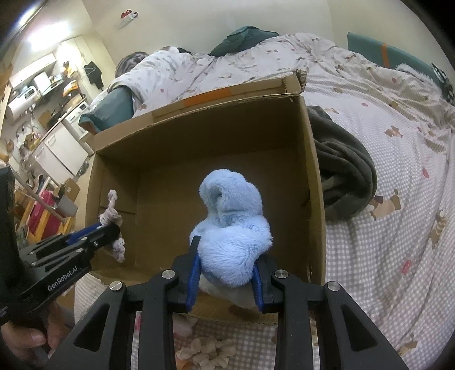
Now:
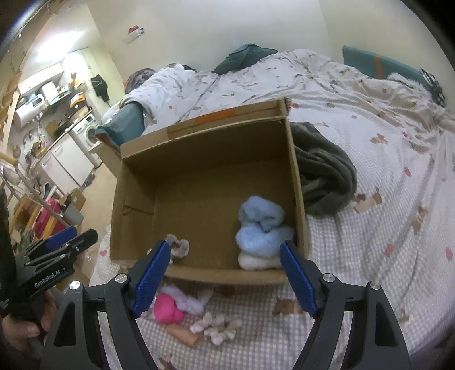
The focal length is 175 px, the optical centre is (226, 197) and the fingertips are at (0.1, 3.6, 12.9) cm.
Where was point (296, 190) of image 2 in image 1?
[313, 189]
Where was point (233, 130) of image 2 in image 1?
[230, 110]
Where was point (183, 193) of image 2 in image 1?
[168, 190]
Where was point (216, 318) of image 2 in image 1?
[206, 345]
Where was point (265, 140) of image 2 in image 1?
[270, 123]
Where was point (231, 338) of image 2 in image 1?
[224, 366]
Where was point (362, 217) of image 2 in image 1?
[379, 224]
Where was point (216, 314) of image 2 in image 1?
[206, 339]
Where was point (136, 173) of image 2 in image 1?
[113, 166]
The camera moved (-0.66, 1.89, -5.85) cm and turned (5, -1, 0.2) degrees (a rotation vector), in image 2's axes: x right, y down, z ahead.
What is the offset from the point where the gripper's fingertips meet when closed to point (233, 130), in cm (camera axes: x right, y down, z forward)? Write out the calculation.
Same point in image 1: (230, 110)
Lens distortion: small
Corrected for the turn = (230, 110) rotated by (-5, 1, -0.2) degrees = (233, 128)
Shift in y = 128 - 130 = -2 px, too small to triangulate
Depth by eye ≈ 21.3 cm
Right of the camera ≈ 1.0 cm
Down from the camera ≈ -8.6 cm
Offset = (right, down, depth) - fingertips = (1.0, -8.6, 21.3) - (0.1, 3.6, 12.9) = (0.9, -12.2, 8.4) cm
Between the fingers? no
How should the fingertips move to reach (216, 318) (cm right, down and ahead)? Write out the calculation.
Same point in image 1: (206, 345)
Lens distortion: too large to triangulate
Depth by eye ≈ 18.2 cm
Right of the camera ≈ -1.2 cm
Down from the camera ≈ 15.3 cm
Offset = (right, down, depth) - fingertips = (-1.2, 15.3, 18.2) - (0.1, 3.6, 12.9) = (-1.3, 11.7, 5.3) cm
Between the fingers? no
